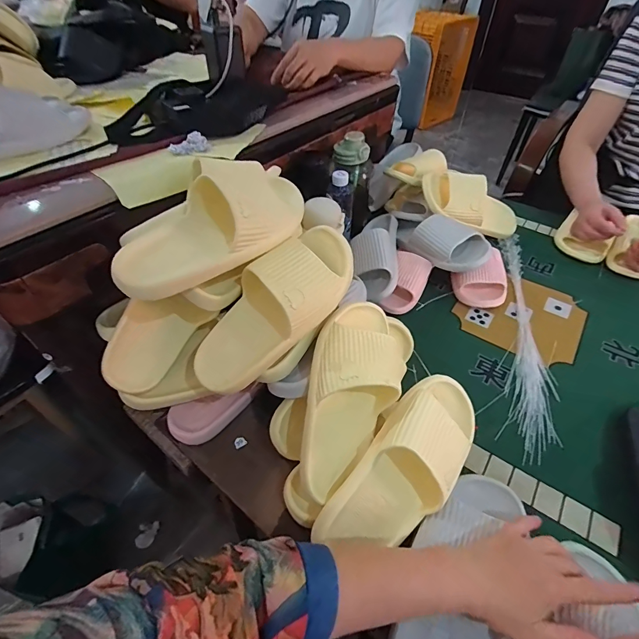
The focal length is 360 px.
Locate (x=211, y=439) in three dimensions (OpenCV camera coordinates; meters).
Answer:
(-0.155, 0.173, 0.514)

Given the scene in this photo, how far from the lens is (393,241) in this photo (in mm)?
755

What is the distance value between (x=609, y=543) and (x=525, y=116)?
2.355 metres

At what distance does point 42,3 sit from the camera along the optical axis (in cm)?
177.8

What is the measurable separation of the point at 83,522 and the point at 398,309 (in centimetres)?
75.2

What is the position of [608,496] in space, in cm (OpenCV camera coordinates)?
(36.4, 22.3, 45.1)

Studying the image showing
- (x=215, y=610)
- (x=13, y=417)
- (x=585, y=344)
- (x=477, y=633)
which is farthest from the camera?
(x=13, y=417)

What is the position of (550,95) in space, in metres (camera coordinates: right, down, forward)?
(1.384, -1.342, 2.140)

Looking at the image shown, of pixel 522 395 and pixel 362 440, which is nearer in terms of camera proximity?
pixel 362 440

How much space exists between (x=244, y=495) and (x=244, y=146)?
52.3 cm

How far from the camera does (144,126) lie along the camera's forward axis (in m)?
0.613

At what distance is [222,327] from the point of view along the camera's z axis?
1.494 ft

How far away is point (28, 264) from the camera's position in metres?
0.426

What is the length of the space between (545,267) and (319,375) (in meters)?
0.647

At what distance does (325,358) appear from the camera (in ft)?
1.420

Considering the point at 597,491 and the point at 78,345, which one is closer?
the point at 597,491

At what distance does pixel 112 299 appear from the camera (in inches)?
21.83

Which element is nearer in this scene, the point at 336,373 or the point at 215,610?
the point at 215,610

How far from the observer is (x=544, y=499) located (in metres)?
0.455

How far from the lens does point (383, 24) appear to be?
98.2cm

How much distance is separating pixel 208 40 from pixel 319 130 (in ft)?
0.839

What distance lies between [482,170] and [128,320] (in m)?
2.691

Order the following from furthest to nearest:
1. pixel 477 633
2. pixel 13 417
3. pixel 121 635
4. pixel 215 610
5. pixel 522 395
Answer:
pixel 13 417 → pixel 522 395 → pixel 477 633 → pixel 215 610 → pixel 121 635
